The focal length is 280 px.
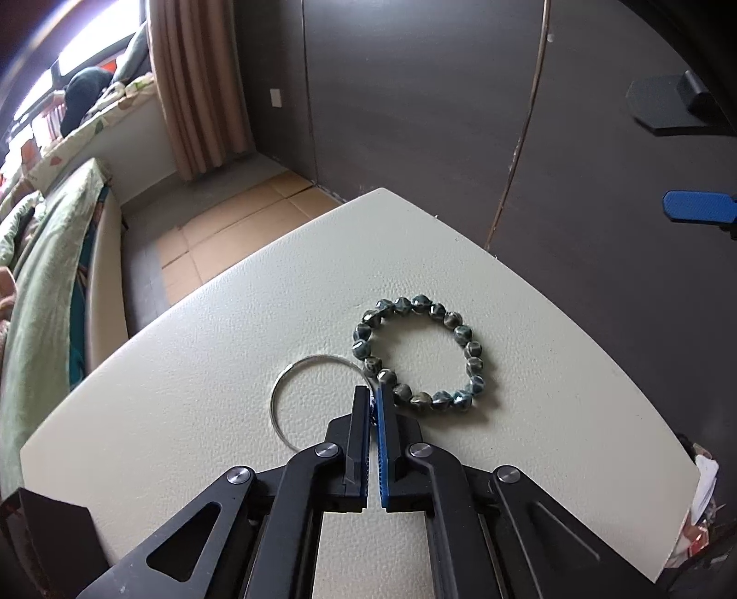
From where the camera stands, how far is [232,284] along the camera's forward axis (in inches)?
6.58

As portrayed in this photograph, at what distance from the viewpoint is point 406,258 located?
17.6cm

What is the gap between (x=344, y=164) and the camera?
2.682 ft

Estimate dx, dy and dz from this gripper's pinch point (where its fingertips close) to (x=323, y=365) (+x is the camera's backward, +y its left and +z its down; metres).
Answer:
(-0.008, 0.023, -0.012)

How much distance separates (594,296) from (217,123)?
1599mm

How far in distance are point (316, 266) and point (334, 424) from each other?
10.7 centimetres

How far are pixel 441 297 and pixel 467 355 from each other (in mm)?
39

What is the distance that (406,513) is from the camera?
99mm

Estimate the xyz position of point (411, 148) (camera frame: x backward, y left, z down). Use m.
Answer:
(-0.581, -0.096, -0.410)

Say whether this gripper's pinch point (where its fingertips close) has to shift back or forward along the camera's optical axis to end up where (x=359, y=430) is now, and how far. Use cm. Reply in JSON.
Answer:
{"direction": "back", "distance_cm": 4.0}

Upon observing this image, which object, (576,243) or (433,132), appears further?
(433,132)

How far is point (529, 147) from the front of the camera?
36.6 centimetres

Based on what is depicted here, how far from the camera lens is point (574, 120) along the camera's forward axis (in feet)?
0.88

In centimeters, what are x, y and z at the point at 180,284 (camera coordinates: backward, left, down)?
(-76.6, 61.5, -11.8)

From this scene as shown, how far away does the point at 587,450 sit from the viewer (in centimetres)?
10.5

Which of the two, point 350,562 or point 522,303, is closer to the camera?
point 350,562

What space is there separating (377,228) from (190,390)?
0.519 feet

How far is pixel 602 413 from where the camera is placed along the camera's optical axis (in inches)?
4.48

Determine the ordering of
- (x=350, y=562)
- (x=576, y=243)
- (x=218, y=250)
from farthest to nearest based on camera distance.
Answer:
(x=218, y=250) → (x=576, y=243) → (x=350, y=562)

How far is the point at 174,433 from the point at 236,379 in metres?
0.05

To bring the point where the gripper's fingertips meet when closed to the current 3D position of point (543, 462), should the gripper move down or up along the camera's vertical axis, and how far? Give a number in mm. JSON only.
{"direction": "down", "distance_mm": 34}

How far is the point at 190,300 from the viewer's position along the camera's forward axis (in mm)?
161

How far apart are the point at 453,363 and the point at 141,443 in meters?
0.18

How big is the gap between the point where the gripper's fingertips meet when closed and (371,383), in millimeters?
5

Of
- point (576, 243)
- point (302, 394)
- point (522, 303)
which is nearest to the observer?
point (302, 394)

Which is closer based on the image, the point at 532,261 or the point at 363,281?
the point at 363,281

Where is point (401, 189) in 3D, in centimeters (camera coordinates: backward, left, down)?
(-69.7, -8.3, -34.9)
